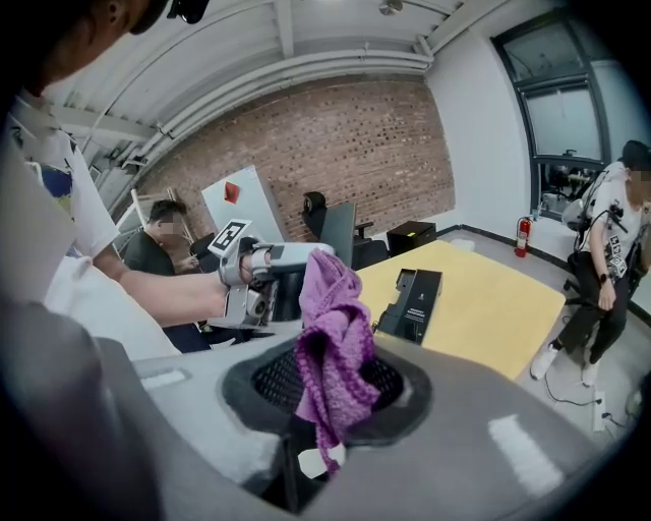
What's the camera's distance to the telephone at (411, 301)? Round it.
about 0.34 m
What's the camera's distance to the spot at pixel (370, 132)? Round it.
about 1.54 m
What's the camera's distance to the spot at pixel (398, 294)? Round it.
about 0.46 m
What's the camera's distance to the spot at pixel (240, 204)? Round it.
about 1.11 m
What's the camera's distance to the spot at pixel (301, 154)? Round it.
about 1.55 m
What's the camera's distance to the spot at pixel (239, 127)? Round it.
about 1.31 m
